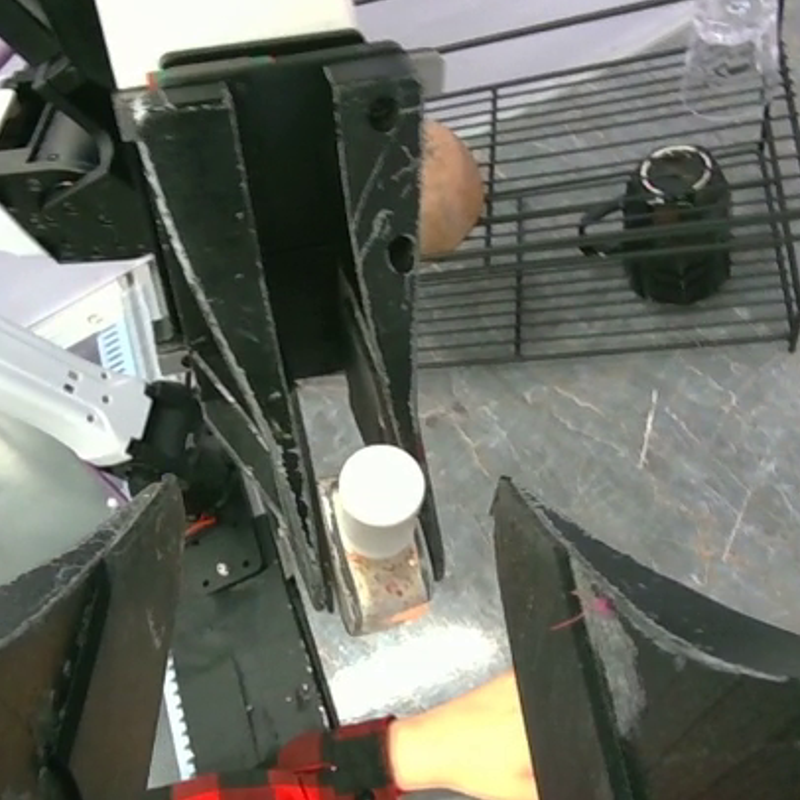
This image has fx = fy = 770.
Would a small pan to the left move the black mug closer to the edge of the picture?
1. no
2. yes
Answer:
2.
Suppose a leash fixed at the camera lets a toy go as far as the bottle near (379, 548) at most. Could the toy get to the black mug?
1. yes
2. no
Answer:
2.
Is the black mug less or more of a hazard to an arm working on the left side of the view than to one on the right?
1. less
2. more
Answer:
1.
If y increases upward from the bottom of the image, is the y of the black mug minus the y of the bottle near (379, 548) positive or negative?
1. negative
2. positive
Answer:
2.
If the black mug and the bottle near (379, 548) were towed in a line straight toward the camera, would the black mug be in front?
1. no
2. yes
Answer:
1.
